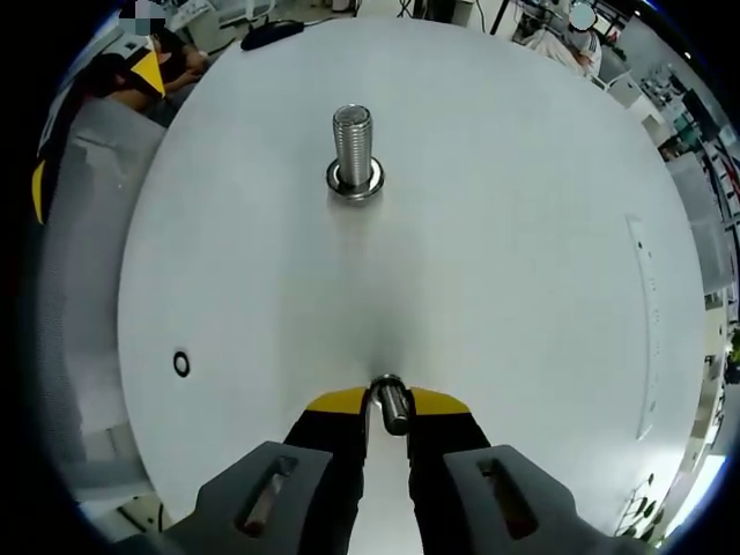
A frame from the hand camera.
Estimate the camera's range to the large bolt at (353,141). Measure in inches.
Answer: 4.1
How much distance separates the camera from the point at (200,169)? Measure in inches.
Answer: 6.2
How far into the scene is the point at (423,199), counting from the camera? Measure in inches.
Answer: 6.1
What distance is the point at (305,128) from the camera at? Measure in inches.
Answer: 6.6
